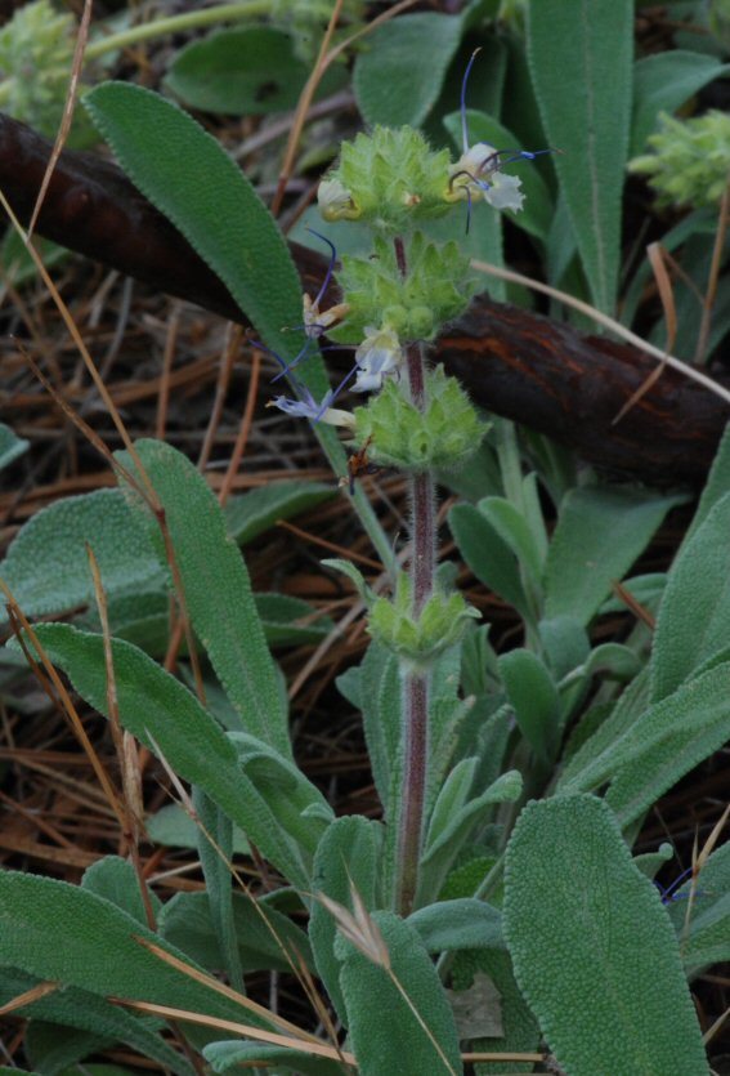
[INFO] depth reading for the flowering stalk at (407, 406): 14 in
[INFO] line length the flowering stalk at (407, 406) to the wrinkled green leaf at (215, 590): 3 in
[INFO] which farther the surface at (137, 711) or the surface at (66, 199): The surface at (66, 199)
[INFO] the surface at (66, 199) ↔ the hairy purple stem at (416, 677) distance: 6 in
